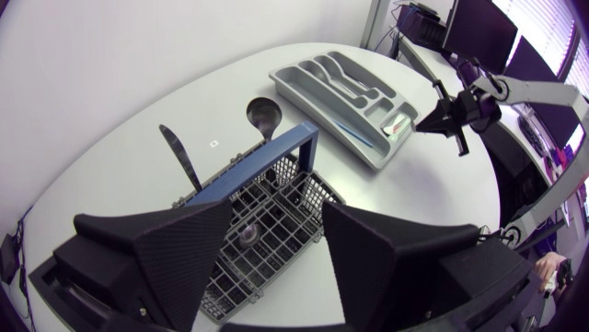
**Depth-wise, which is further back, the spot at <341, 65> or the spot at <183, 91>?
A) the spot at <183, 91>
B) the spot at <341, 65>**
B

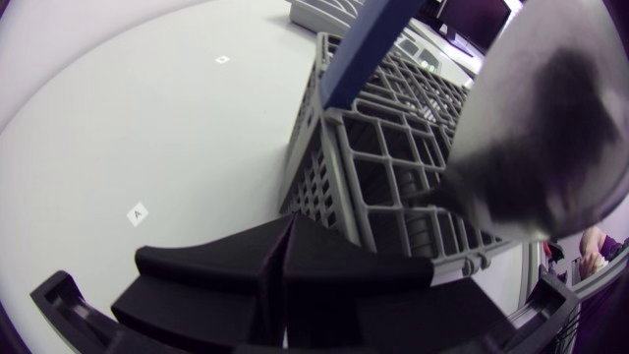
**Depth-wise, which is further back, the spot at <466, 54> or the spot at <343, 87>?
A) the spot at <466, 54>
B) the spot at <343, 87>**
A

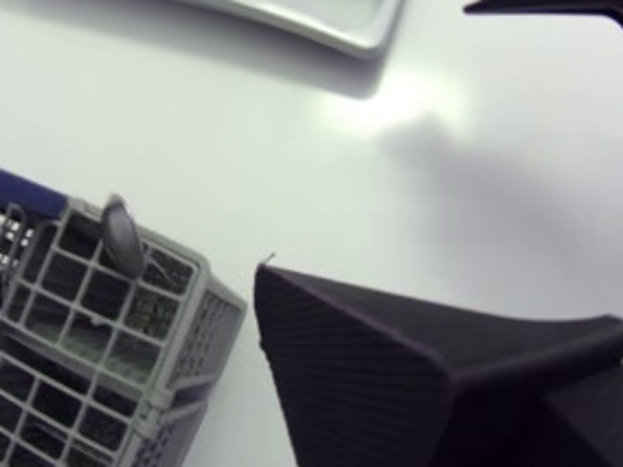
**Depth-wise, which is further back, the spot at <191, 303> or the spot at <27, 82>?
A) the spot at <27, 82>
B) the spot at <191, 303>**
A

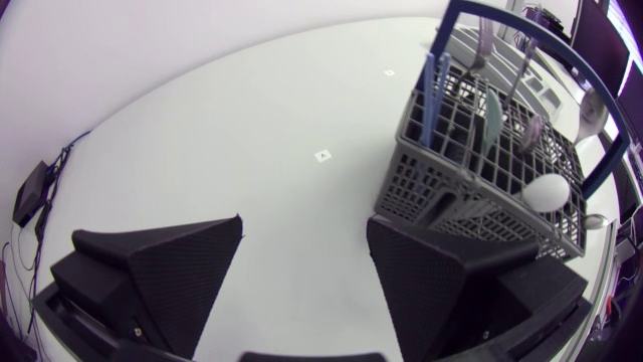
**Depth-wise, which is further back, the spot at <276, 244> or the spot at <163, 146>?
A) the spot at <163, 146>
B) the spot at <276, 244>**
A

